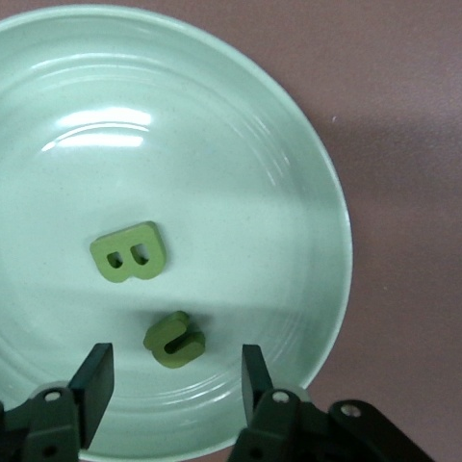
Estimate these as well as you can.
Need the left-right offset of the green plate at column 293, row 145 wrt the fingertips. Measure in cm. 4.6 centimetres to the right
